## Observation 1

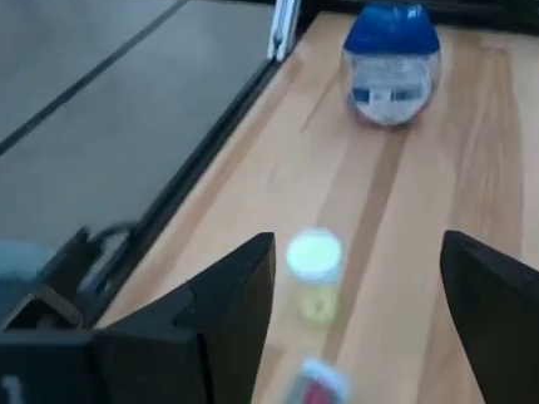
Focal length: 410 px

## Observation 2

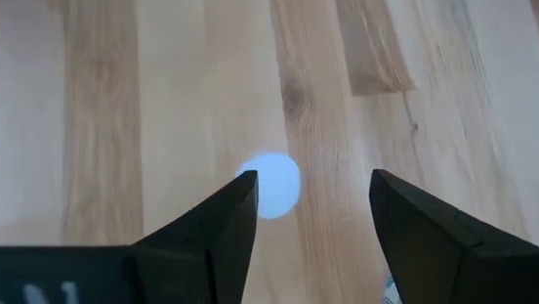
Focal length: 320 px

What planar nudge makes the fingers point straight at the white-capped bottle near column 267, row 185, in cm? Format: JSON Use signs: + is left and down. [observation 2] {"left_cm": 1.8, "down_cm": 0.9}
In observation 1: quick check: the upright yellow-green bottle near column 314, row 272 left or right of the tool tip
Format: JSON {"estimate": "left"}
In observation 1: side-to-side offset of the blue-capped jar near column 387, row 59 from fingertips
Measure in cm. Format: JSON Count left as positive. {"left_cm": -3.6}
